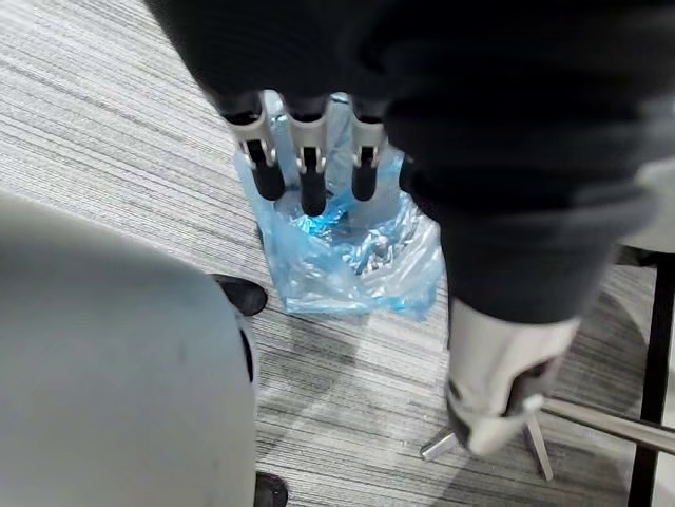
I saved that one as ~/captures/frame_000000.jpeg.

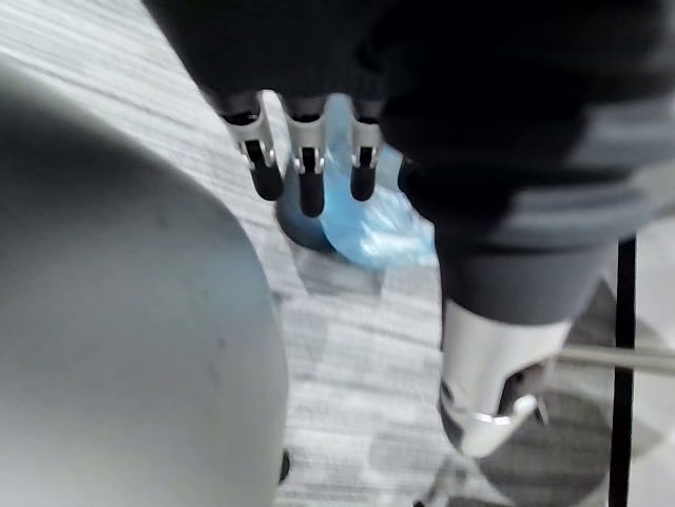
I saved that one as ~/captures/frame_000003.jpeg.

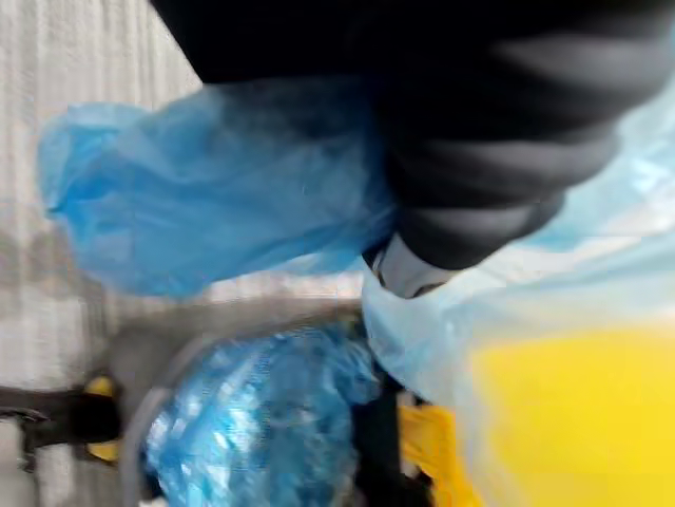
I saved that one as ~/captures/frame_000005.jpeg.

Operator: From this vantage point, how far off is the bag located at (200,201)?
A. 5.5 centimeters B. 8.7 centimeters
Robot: B
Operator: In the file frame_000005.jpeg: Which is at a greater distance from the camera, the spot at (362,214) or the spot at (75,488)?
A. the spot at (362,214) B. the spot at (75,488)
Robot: B
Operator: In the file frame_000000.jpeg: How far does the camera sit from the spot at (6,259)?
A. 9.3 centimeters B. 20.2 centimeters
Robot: A
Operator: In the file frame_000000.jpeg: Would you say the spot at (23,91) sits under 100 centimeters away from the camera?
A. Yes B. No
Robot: A
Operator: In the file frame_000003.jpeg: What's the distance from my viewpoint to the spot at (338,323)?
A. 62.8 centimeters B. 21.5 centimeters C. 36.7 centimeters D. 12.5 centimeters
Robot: A
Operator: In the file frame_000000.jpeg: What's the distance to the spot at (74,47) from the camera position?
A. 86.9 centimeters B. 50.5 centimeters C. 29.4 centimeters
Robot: B
